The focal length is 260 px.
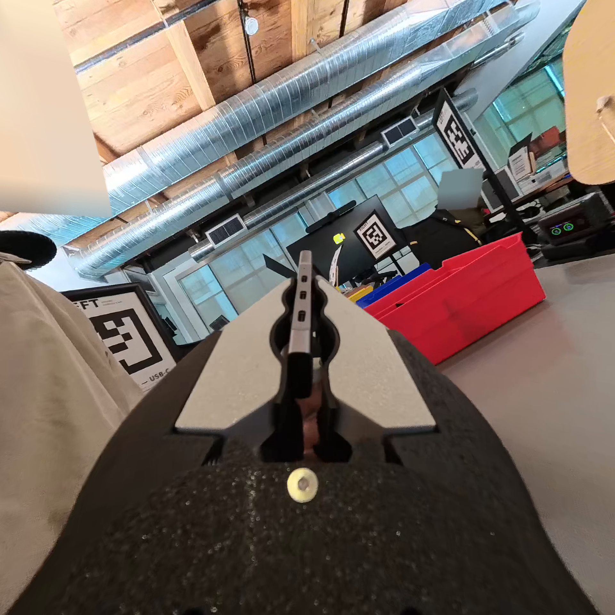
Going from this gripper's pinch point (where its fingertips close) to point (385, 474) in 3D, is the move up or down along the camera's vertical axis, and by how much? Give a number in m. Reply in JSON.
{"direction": "down", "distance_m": 0.048}

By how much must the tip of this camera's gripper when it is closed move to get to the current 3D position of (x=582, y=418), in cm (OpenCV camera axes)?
(19.6, 9.3, 3.0)

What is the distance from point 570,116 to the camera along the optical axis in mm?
336

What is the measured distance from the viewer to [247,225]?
473.3 cm

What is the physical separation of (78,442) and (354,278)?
4.05m

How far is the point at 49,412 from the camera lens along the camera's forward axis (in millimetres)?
219

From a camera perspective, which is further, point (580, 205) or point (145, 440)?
point (580, 205)

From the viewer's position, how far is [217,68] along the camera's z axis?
2.67 metres

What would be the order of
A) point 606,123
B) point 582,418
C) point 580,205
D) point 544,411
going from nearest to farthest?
point 582,418
point 544,411
point 606,123
point 580,205

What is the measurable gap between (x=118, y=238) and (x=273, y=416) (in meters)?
4.08

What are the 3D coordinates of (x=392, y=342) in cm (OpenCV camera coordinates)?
(3.0, 1.2, 9.0)

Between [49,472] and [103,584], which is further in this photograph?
[49,472]

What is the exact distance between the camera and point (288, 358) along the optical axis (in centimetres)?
8.8

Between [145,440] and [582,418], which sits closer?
[145,440]

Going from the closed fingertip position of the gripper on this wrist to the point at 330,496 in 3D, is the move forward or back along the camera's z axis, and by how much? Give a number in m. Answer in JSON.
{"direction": "back", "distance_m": 0.104}

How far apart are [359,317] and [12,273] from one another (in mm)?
379

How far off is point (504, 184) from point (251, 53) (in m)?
2.84

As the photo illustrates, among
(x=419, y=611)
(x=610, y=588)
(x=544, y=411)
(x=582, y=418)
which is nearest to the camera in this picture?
(x=419, y=611)

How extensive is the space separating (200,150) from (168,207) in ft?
3.21

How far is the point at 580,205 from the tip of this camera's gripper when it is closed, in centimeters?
55.4

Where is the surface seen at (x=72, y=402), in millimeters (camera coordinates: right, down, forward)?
(-217, 87, 238)

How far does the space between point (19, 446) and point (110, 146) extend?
372.0 centimetres

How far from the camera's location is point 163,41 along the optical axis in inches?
88.87

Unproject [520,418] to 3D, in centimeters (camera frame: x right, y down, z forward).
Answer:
(17.5, 9.1, 21.1)

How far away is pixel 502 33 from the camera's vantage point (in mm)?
3671

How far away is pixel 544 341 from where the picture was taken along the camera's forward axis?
28.6 cm

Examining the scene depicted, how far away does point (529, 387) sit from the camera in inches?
9.34
